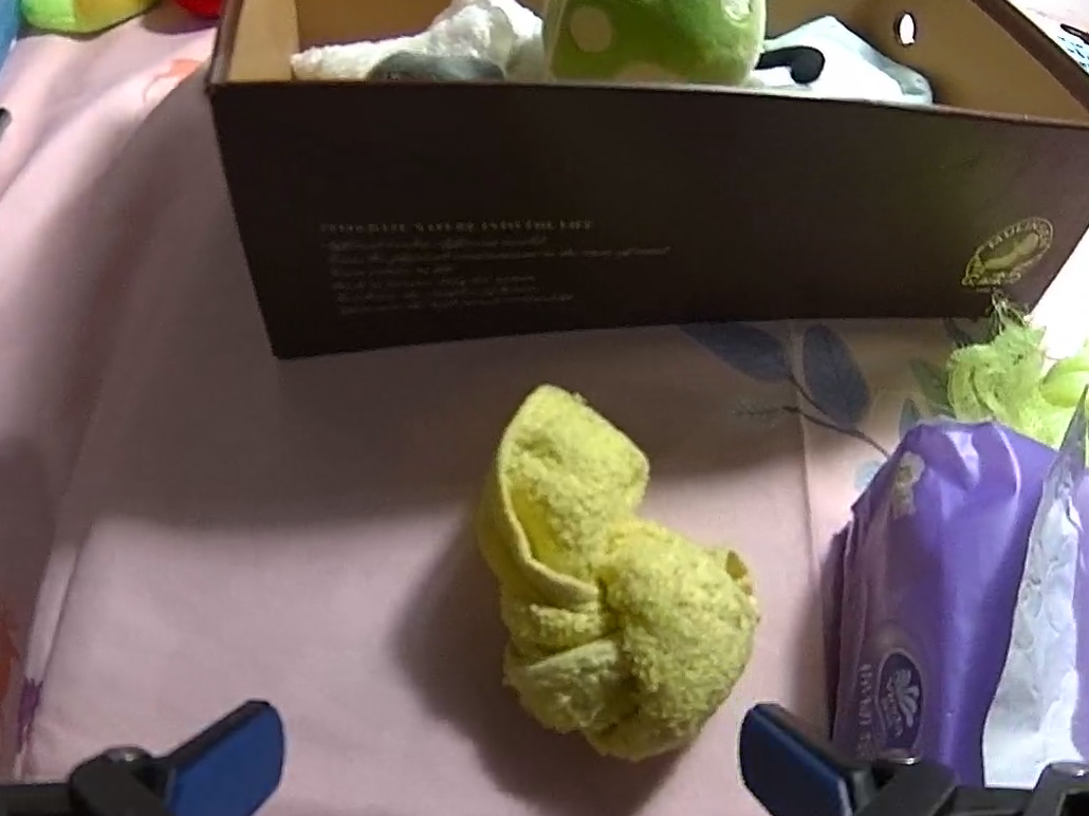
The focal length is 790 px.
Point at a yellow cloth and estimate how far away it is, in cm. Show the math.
Position in the image: (631, 627)
Edge pixels: (488, 477), (709, 716)
Apparent size = √((709 − 488)² + (716 − 477)²) = 326 px
Actual size ≈ 8.0 cm
Depth = focal length × actual size / apparent size = 790 × 8.0 / 326 = 19.4 cm
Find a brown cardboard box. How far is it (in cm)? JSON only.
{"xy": [395, 211], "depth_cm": 20.7}
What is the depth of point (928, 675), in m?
0.166
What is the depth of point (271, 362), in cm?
26.5
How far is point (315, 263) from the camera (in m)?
0.224
